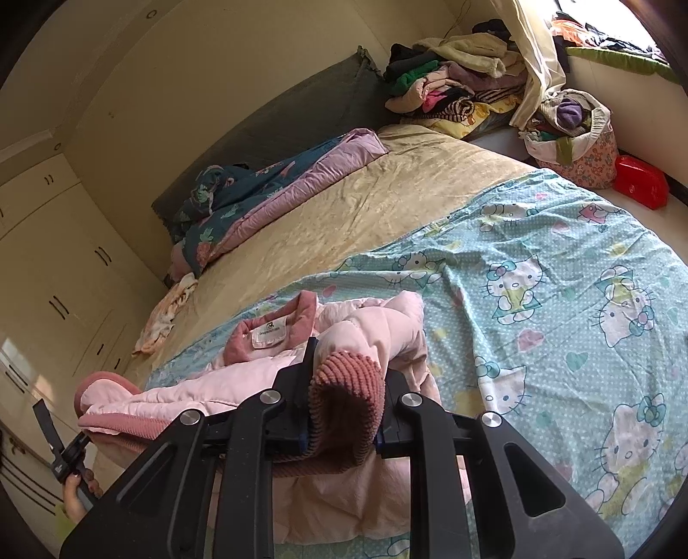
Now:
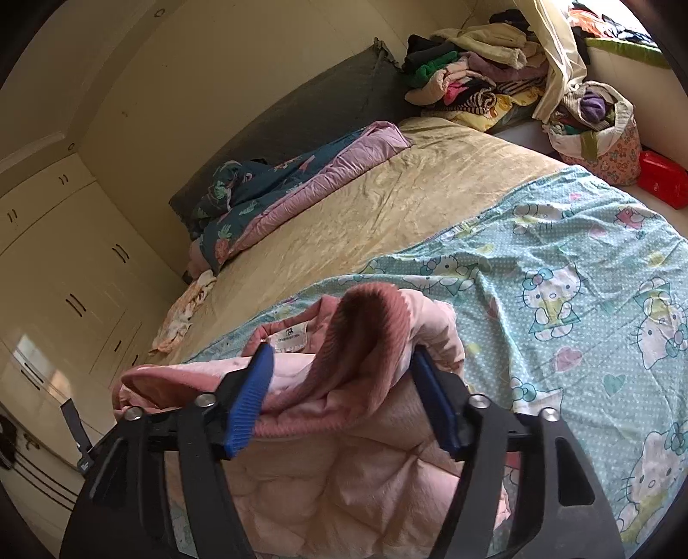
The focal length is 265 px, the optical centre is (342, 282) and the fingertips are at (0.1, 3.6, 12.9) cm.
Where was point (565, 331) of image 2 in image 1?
[526, 315]
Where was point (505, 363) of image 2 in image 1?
[470, 345]
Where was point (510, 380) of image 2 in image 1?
[474, 359]
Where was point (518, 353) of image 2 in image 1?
[482, 336]
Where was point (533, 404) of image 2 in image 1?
[496, 381]
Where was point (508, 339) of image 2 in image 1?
[472, 324]
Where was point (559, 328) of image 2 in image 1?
[521, 313]
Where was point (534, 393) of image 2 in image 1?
[497, 370]
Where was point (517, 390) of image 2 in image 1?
[481, 367]
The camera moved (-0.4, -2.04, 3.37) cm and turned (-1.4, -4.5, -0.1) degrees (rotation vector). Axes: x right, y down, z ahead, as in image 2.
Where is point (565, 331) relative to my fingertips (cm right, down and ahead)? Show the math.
In image 1: (526, 315)
Lens distortion: too large to triangulate
Estimated depth ≈ 21.6 cm
Right of the camera ≈ 25.2 cm
Down from the camera ≈ 5.6 cm
Offset = (right, down, depth) - fingertips = (25.2, 5.6, 21.6) - (0.1, 3.6, 12.9) = (25.1, 2.0, 8.7) cm
Would the fingertips close on that exact spot? no
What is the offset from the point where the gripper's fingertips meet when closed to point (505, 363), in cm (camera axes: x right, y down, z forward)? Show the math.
In image 1: (470, 345)
Lens distortion: too large to triangulate
Estimated depth ≈ 24.5 cm
Right of the camera ≈ 18.3 cm
Down from the camera ≈ 9.1 cm
Offset = (right, down, depth) - fingertips = (18.3, 9.1, 24.5) - (0.1, 3.6, 12.9) = (18.2, 5.5, 11.6) cm
Would the fingertips close on that exact spot? no
